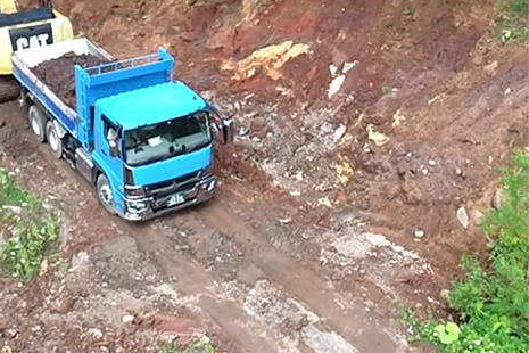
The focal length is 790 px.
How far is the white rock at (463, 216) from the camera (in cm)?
1174.2
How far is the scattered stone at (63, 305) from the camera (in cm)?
1112.5
